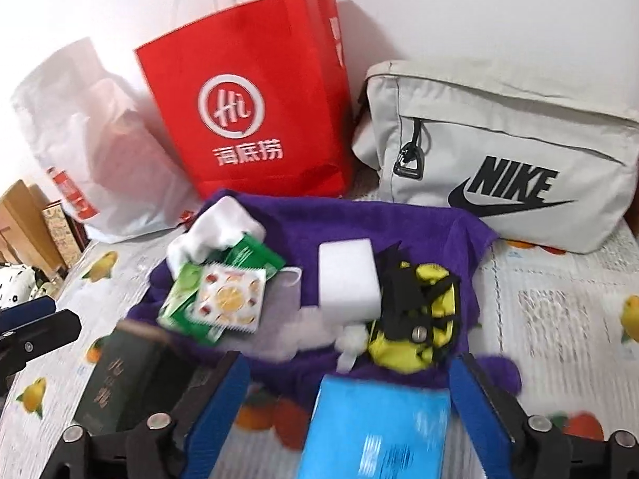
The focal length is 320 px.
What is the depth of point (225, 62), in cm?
28.0
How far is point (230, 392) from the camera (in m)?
0.09
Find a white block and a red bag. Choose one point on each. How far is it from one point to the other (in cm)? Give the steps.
White block: at (350, 292), depth ≈ 27.0 cm
Red bag: at (251, 85), depth ≈ 30.2 cm
Gap in the image plane ≈ 24.6 cm
Depth gap = 30.2 − 27.0 = 3.2 cm
Distance = √(gap in the image plane² + depth gap²) = √(24.6² + 3.2²) = 24.8 cm
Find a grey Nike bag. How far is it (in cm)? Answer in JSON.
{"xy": [510, 145], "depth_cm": 27.6}
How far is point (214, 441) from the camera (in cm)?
7.6
